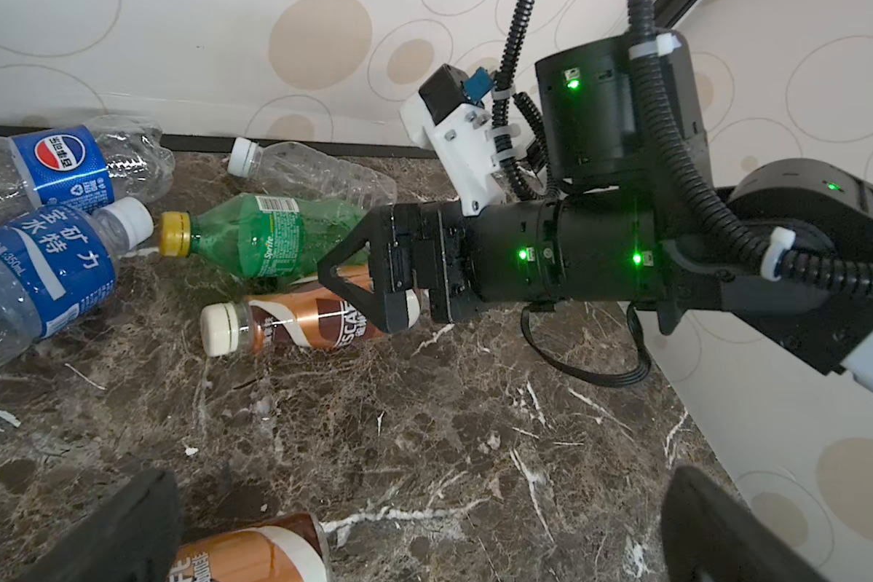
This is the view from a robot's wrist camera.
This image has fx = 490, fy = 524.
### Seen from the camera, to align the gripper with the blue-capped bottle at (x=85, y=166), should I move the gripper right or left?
Left.

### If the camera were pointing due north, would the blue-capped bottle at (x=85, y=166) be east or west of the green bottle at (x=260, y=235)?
West.

